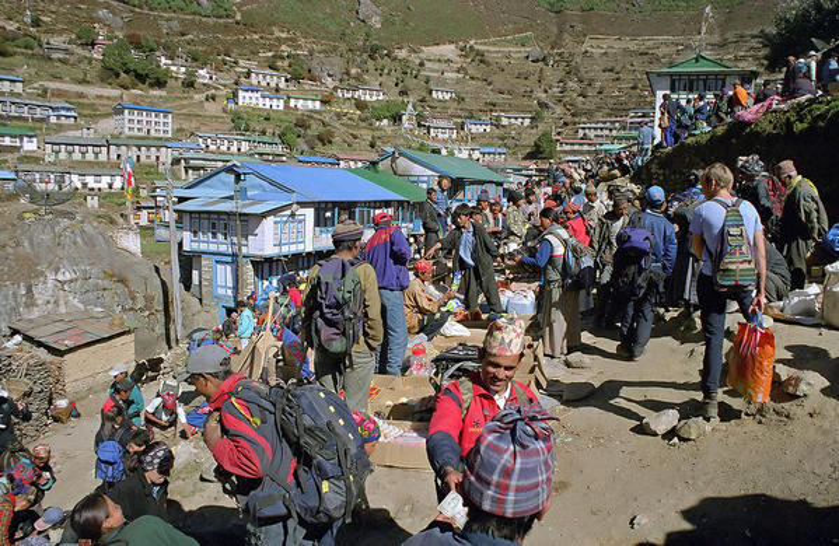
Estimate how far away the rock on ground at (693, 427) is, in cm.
410.5
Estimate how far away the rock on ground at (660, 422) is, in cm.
431.6
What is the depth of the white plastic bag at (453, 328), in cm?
727.0
